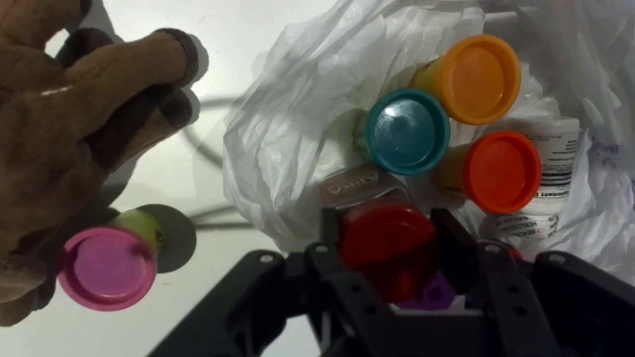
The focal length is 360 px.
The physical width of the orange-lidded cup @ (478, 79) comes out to 2.1 inches.
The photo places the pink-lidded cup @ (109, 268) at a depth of 8.2 inches.
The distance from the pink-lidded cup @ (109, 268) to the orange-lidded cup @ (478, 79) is 9.5 inches.
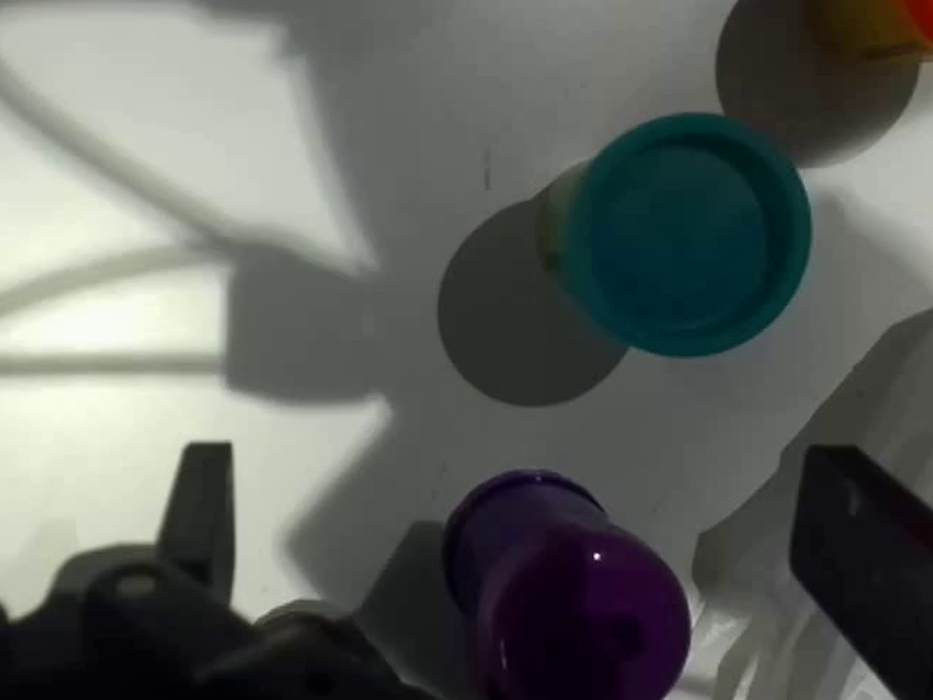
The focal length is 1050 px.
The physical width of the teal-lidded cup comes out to 2.0 inches.
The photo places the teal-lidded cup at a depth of 8.7 inches.
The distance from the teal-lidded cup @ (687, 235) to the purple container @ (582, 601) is 3.1 inches.
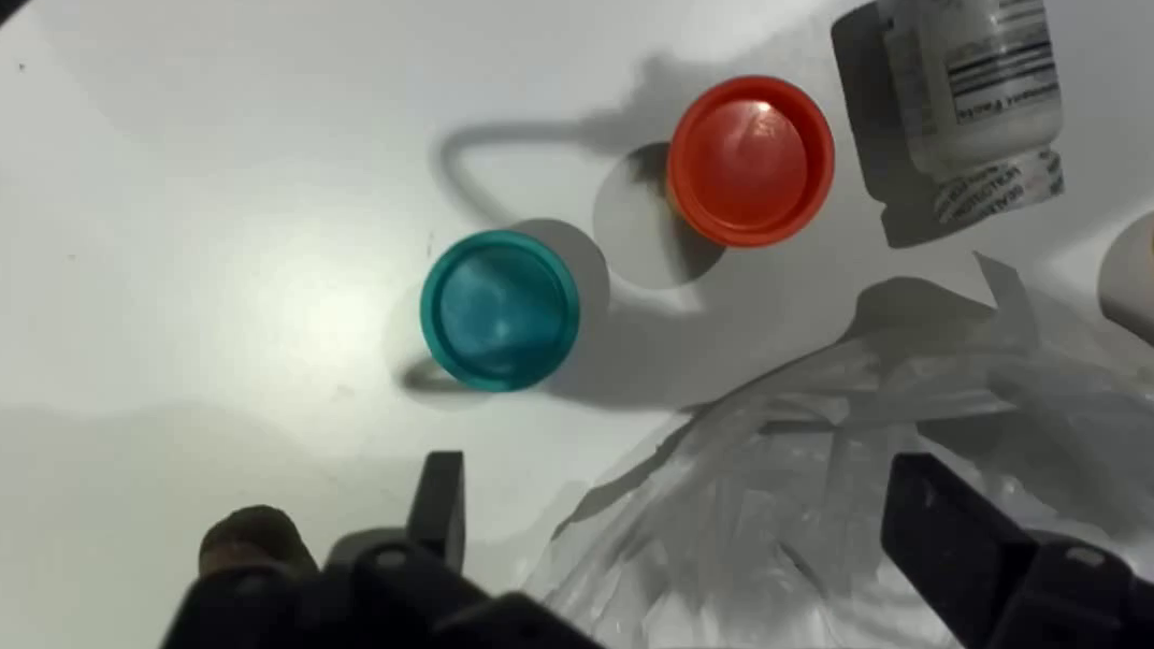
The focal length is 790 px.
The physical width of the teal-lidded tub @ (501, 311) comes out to 2.0 inches.
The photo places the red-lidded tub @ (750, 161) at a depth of 9.8 inches.
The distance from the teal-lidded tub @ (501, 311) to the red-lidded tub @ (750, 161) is 3.6 inches.
